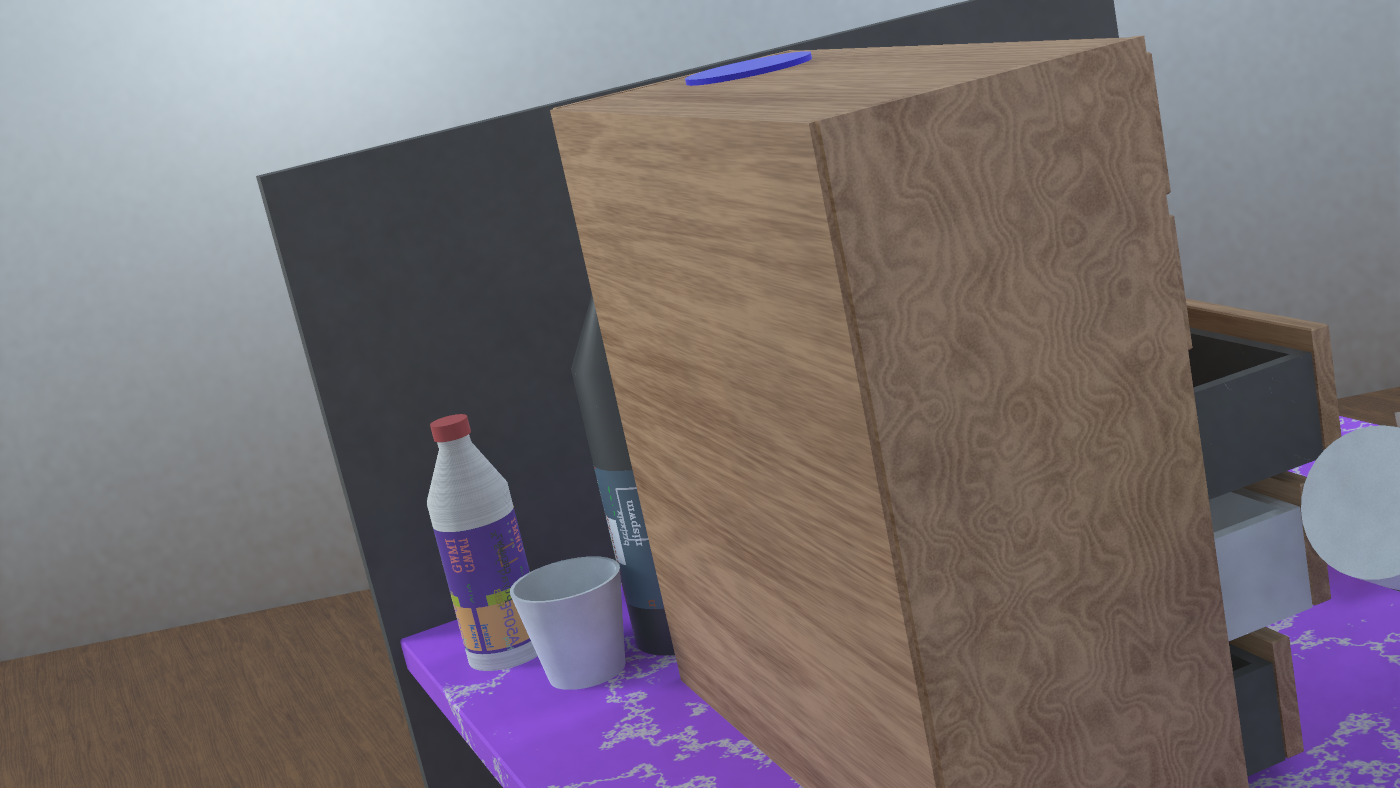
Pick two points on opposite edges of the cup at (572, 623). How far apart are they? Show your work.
Actual size ~ 7.3 cm
Opposite edges: (530, 638), (621, 608)
Size in pixels = sqrt((621 - 530)**2 + (638 - 608)**2) = 96 px
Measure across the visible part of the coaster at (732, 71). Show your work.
Actual size ~ 8.4 cm
Opposite edges: (686, 81), (811, 55)
Size in pixels = sqrt((811 - 686)**2 + (81 - 55)**2) = 128 px
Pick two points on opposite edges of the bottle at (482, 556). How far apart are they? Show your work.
Actual size ~ 21.1 cm
Opposite edges: (448, 416), (510, 667)
Size in pixels = sqrt((510 - 448)**2 + (667 - 416)**2) = 259 px
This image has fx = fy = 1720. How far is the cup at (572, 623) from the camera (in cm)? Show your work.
Distance = focal length * actual size / size in pixels = 1720 * 7.3 / 96 = 130.8 cm
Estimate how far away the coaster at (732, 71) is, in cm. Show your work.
Distance = focal length * actual size / size in pixels = 1720 * 8.4 / 128 = 112.9 cm
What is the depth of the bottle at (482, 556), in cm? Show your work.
Distance = focal length * actual size / size in pixels = 1720 * 21.1 / 259 = 140.1 cm
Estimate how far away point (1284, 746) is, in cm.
99.4
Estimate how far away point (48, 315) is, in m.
4.176
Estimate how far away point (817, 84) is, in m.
0.973
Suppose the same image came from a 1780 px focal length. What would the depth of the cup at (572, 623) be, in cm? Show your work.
Distance = focal length * actual size / size in pixels = 1780 * 7.3 / 96 = 135.4 cm
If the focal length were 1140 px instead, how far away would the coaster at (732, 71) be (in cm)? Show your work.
Distance = focal length * actual size / size in pixels = 1140 * 8.4 / 128 = 74.8 cm
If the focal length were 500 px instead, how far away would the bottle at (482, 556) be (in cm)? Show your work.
Distance = focal length * actual size / size in pixels = 500 * 21.1 / 259 = 40.7 cm
